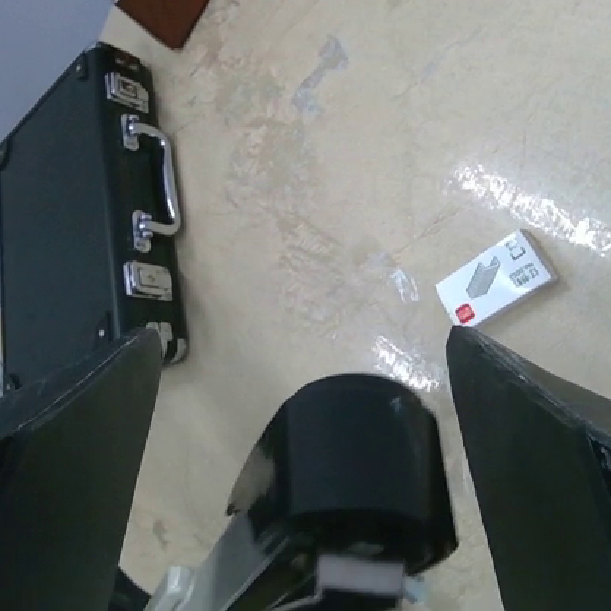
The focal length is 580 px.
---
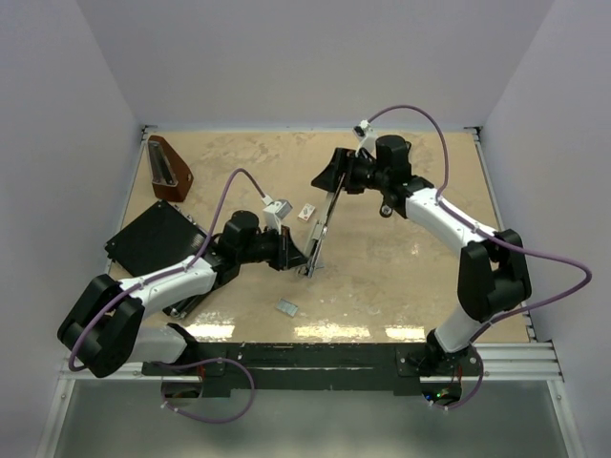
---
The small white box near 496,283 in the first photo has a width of 3.0 centimeters.
